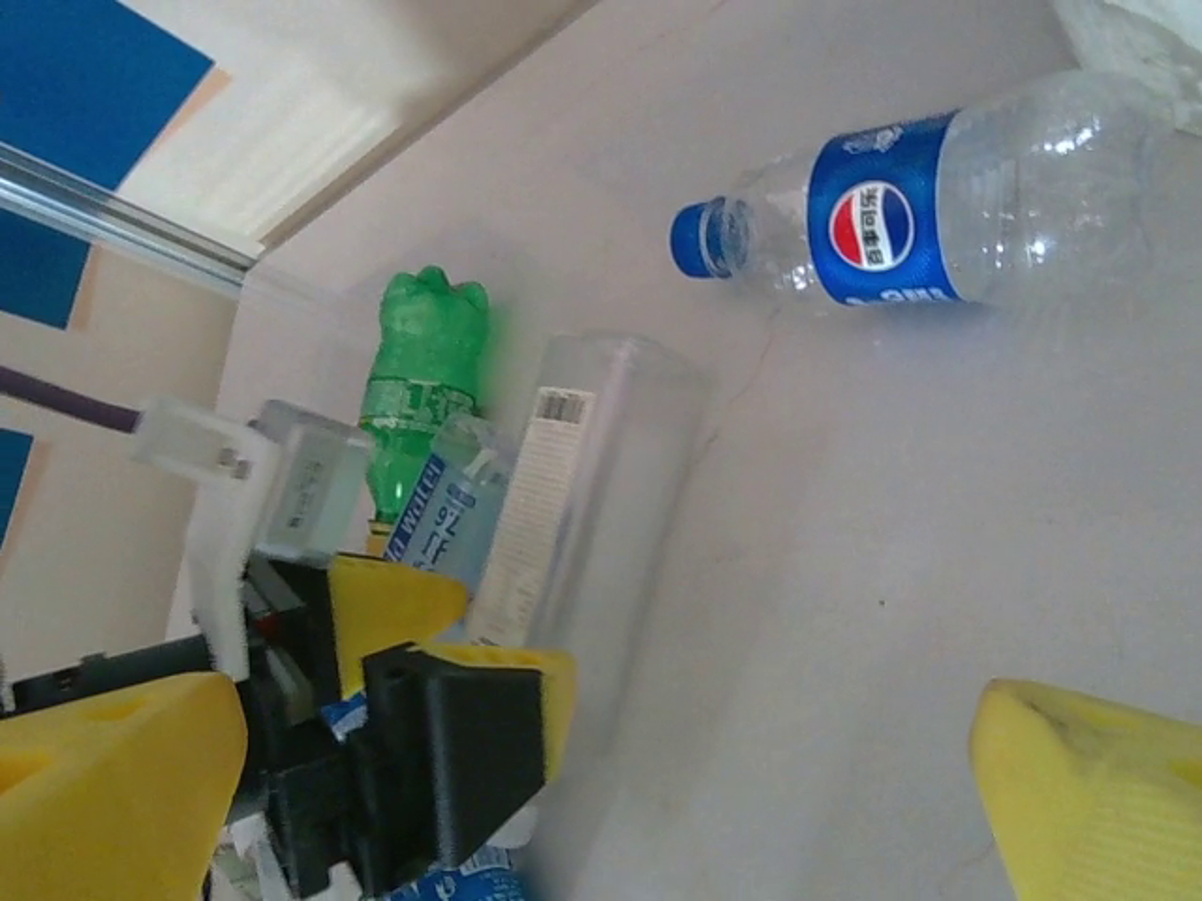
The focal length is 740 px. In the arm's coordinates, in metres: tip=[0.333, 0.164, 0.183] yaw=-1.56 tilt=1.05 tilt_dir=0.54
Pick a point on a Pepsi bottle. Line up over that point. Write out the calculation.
Pepsi bottle: at (1003, 198)
Where the gripper would land: (995, 732)
Error right in the picture ≈ 0.041 m
Error up in the picture ≈ 0.135 m
Picture right, in the arm's axes = (cos(yaw), sin(yaw)) = (cos(-1.56), sin(-1.56)) = (0.011, -1.000)
Picture up, in the arm's axes = (-sin(yaw), cos(yaw)) = (1.000, 0.011)
Move = error right · picture right + error up · picture up = 0.041 · (0.011, -1.000) + 0.135 · (1.000, 0.011) = (0.135, -0.040) m
New position = tip + move = (0.333, 0.164) + (0.135, -0.040) = (0.468, 0.124) m
Distance to move = √(0.135² + (-0.040)²) = 0.141 m
Lined up before the move (within 0.02 m)? 0.141 ≥ 0.02, so no
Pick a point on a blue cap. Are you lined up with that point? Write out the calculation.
Blue cap: at (695, 239)
Where the gripper would land: (995, 732)
Error right in the picture ≈ -0.063 m
Error up in the picture ≈ 0.178 m
Picture right, in the arm's axes = (cos(yaw), sin(yaw)) = (cos(-1.56), sin(-1.56)) = (0.011, -1.000)
Picture up, in the arm's axes = (-sin(yaw), cos(yaw)) = (1.000, 0.011)
Move = error right · picture right + error up · picture up = -0.063 · (0.011, -1.000) + 0.178 · (1.000, 0.011) = (0.177, 0.065) m
New position = tip + move = (0.333, 0.164) + (0.177, 0.065) = (0.510, 0.229) m
Distance to move = √(0.177² + 0.065²) = 0.189 m
Lined up (within 0.02 m)? 0.189 ≥ 0.02, so no
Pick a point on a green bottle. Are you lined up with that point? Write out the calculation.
Green bottle: at (423, 380)
Where the gripper would land: (995, 732)
Error right in the picture ≈ -0.235 m
Error up in the picture ≈ 0.175 m
Picture right, in the arm's axes = (cos(yaw), sin(yaw)) = (cos(-1.56), sin(-1.56)) = (0.011, -1.000)
Picture up, in the arm's axes = (-sin(yaw), cos(yaw)) = (1.000, 0.011)
Move = error right · picture right + error up · picture up = -0.235 · (0.011, -1.000) + 0.175 · (1.000, 0.011) = (0.172, 0.237) m
New position = tip + move = (0.333, 0.164) + (0.172, 0.237) = (0.505, 0.401) m
Distance to move = √(0.172² + 0.237²) = 0.293 m
Lined up (within 0.02 m)? 0.293 ≥ 0.02, so no
